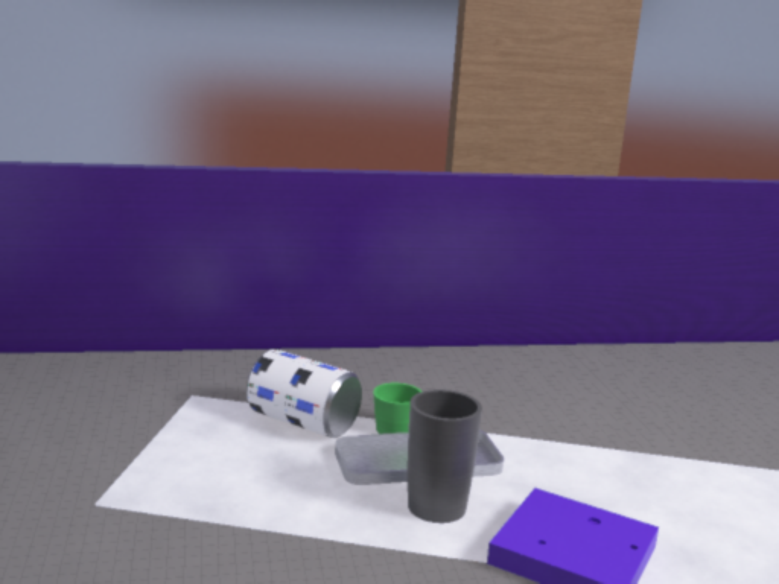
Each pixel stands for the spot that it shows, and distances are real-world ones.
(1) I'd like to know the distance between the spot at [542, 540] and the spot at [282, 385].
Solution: 33 cm
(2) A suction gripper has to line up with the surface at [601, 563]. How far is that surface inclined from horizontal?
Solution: 0°
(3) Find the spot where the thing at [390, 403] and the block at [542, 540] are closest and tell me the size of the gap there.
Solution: 17 cm
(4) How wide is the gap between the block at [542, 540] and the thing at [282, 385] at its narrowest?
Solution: 22 cm
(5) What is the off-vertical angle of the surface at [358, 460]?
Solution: 89°
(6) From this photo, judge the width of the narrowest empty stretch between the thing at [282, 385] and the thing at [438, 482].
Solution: 12 cm
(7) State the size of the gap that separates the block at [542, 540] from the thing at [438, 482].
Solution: 5 cm
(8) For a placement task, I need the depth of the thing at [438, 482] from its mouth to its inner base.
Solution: 11 cm
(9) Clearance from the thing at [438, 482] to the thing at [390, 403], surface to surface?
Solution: 10 cm
